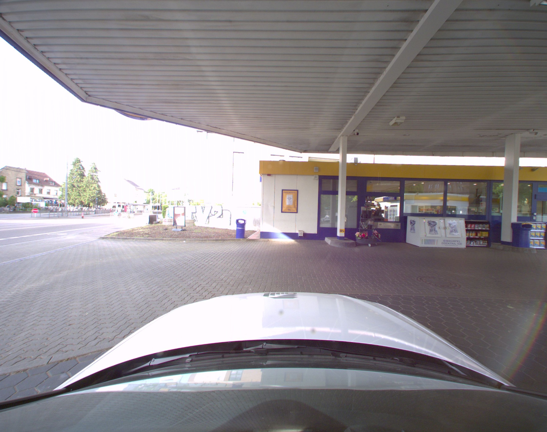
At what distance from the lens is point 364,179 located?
9.24m

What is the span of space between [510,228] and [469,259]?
12.3ft

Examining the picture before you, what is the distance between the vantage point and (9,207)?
37.6 m

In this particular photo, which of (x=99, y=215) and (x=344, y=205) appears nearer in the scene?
(x=344, y=205)

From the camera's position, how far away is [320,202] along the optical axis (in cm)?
938

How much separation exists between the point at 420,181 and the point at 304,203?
5.72m

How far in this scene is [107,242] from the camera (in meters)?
10.1

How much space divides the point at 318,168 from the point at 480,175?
707 centimetres

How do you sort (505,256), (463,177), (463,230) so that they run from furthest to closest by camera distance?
(463,177) > (463,230) > (505,256)

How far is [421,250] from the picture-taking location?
747 cm

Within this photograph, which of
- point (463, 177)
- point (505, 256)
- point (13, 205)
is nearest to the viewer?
point (505, 256)

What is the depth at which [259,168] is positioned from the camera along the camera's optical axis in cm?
929

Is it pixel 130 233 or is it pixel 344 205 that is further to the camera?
pixel 130 233

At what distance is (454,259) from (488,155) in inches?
316

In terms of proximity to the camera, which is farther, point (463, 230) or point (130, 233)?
point (130, 233)

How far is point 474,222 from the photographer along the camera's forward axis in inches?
356

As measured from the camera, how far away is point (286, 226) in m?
9.38

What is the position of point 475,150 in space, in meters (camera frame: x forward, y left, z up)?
(10.37, -10.06, 3.20)

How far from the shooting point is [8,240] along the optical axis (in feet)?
34.7

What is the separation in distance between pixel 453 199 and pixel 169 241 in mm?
17345

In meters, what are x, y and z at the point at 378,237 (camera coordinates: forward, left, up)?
(8.14, -4.04, -0.90)

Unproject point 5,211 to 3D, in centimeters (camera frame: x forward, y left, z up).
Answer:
(3344, 4443, 57)

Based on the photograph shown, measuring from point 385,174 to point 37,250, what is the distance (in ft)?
49.3
